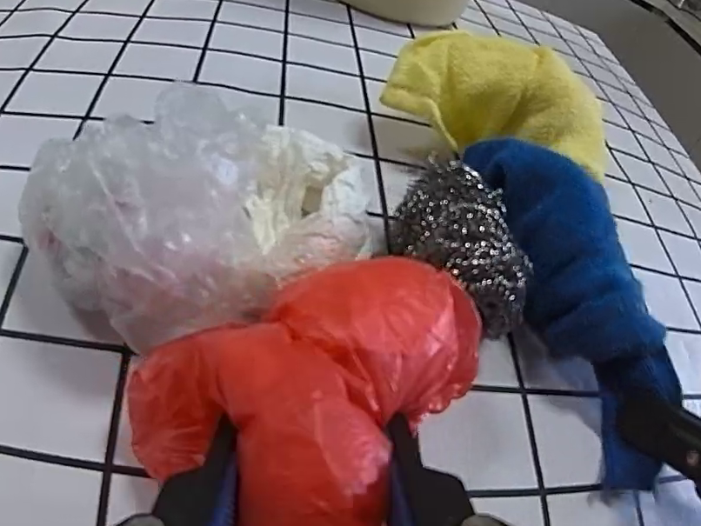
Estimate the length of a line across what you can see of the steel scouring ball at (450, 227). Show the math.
Physical span ≈ 5.3 cm
Edge pixels: (407, 191), (524, 290)
Apparent span = sqrt((524 - 407)^2 + (290 - 191)^2) = 153 px
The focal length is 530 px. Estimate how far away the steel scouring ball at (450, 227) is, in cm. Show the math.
Depth = focal length * physical span / apparent span = 530 * 5.3 / 153 = 18.4 cm
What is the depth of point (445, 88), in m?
0.231
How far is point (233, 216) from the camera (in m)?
0.122
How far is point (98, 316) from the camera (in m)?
0.163
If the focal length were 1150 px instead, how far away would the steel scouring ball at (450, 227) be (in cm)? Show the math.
Depth = focal length * physical span / apparent span = 1150 * 5.3 / 153 = 39.8 cm
